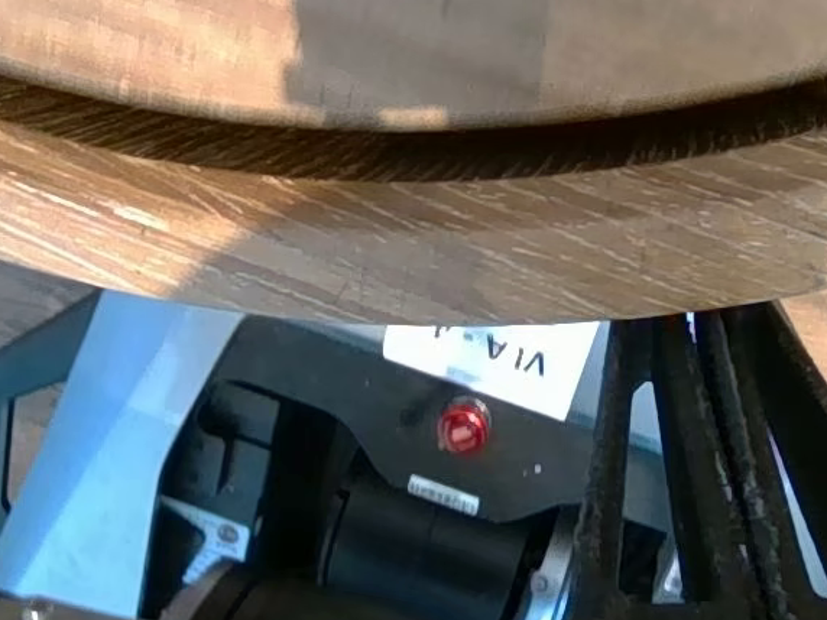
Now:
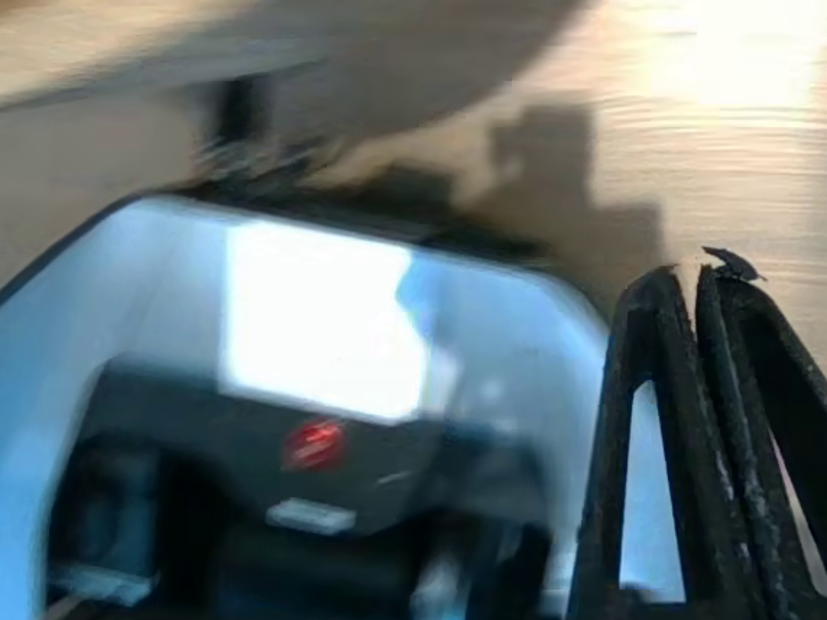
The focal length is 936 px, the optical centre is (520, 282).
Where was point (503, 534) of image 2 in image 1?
[632, 535]
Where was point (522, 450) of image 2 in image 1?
hidden
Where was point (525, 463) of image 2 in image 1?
hidden
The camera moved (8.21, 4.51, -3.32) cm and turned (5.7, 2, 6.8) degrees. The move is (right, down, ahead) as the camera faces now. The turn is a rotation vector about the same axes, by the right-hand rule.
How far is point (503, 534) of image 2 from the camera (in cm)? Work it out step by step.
In image 1: (632, 535)
Lens distortion: small
Without the rotation = (632, 535) rotated by (-5.7, -2, -6.8) degrees = (638, 623)
Shift in x = 638 - 503 = 135 px
Pixels from centre = 638 - 520 = 118 px
Depth = (focal length · move right - pixels from centre · move ahead) / shift = (936 · 8.21 - 118 · (-3.32)) / 135 = (7684.56 - (-391.76)) / 135 = 8076.32 / 135 = 59.8 cm
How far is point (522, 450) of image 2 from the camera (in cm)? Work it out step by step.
In image 1: hidden, so can't triangulate
Depth by eye ≈ 59.0 cm
